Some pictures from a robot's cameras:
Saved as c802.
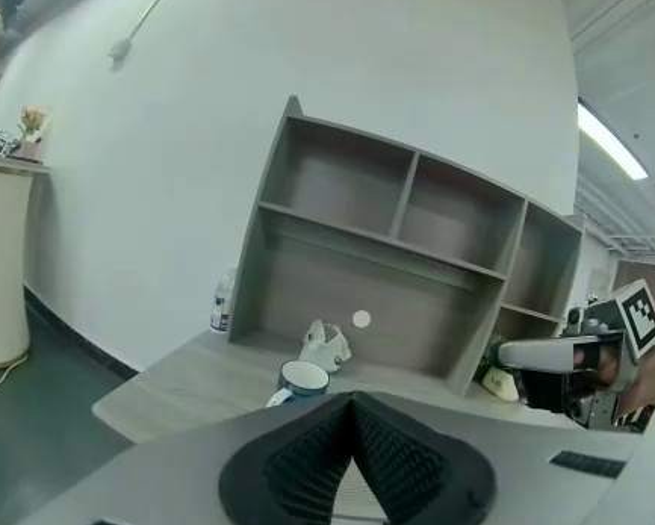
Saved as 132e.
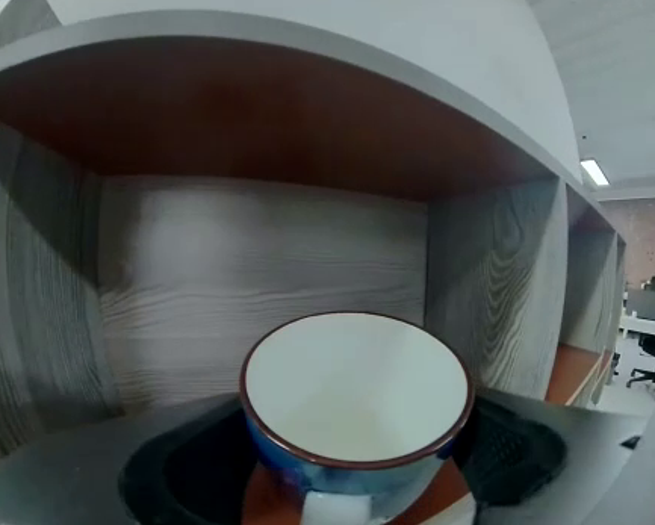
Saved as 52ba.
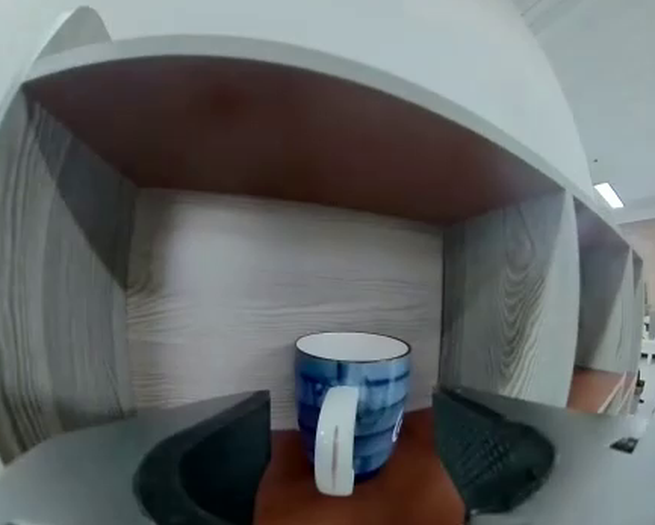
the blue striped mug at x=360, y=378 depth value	108 millimetres
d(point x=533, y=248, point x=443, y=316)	114 millimetres
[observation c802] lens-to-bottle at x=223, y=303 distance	536 millimetres
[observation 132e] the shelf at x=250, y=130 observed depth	101 millimetres
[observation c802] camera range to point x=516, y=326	589 millimetres
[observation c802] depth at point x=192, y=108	657 millimetres
